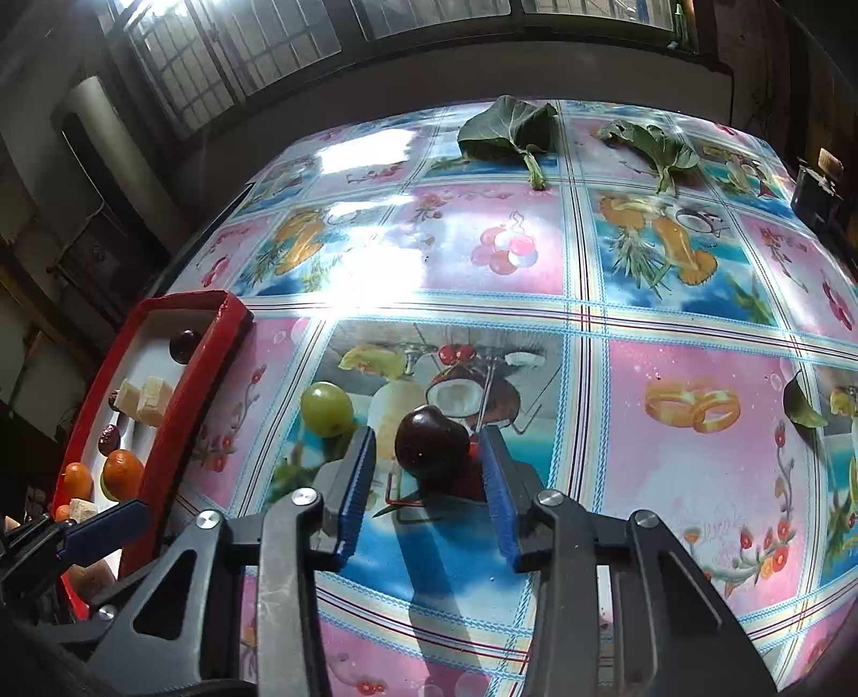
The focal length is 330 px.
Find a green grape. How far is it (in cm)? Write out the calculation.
Position in the image: (326, 405)
Edges: (317, 382), (335, 436)
Apparent span = sqrt((335 - 317)^2 + (436 - 382)^2) = 57 px
Actual span ≈ 2.5 cm
Distance = focal length * actual span / apparent span = 330 * 2.5 / 57 = 14.5 cm
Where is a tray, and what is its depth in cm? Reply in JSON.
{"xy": [183, 417], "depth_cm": 15.4}
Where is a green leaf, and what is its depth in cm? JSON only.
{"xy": [510, 129], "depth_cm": 27.6}
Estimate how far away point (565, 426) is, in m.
0.122
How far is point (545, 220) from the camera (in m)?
0.196
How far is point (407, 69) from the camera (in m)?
0.827
